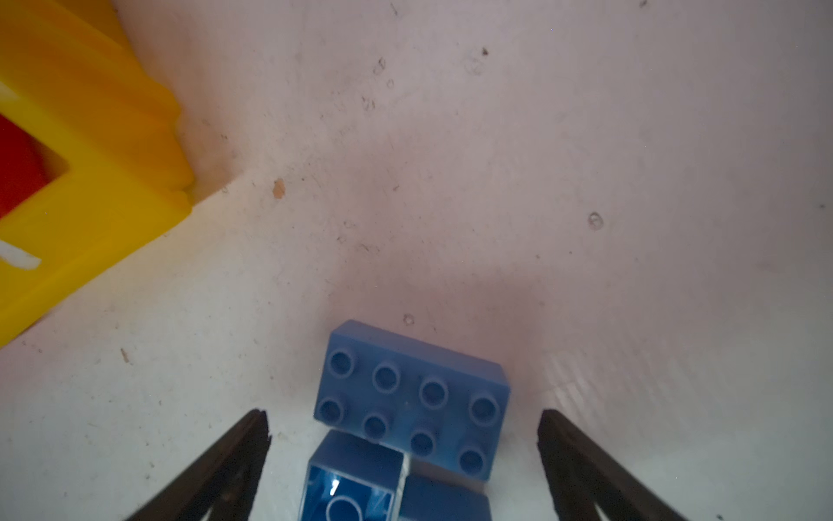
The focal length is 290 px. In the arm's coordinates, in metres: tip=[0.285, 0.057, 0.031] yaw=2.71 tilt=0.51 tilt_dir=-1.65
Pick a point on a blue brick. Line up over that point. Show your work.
Blue brick: pixel (418, 397)
Where the gripper would land: (400, 417)
Error right in the image: about 0.007 m
Error up in the image: about 0.007 m
Image right, in the arm's axes = (cos(yaw), sin(yaw)) = (cos(2.71), sin(2.71)) = (-0.908, 0.418)
Image up, in the arm's axes = (-sin(yaw), cos(yaw)) = (-0.418, -0.908)
Move = error right * image right + error up * image up = 0.007 * (-0.908, 0.418) + 0.007 * (-0.418, -0.908) = (-0.009, -0.003) m
Goal = tip + move = (0.285, 0.057) + (-0.009, -0.003) = (0.276, 0.054) m
Length of the move = sqrt((-0.009)^2 + (-0.003)^2) = 0.009 m
Lined up to begin with (within 0.02 m)? 0.009 < 0.02, so yes
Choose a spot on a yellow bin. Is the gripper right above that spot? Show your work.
Yellow bin: pixel (79, 94)
Where the gripper would land: (400, 417)
Error right in the image: about -0.093 m
Error up in the image: about 0.098 m
Image right, in the arm's axes = (cos(yaw), sin(yaw)) = (cos(2.71), sin(2.71)) = (-0.908, 0.418)
Image up, in the arm's axes = (-sin(yaw), cos(yaw)) = (-0.418, -0.908)
Move = error right * image right + error up * image up = -0.093 * (-0.908, 0.418) + 0.098 * (-0.418, -0.908) = (0.043, -0.128) m
Goal = tip + move = (0.285, 0.057) + (0.043, -0.128) = (0.328, -0.071) m
Length of the move = sqrt(0.043^2 + (-0.128)^2) = 0.135 m
Lined up (within 0.02 m)? 0.135 >= 0.02, so no
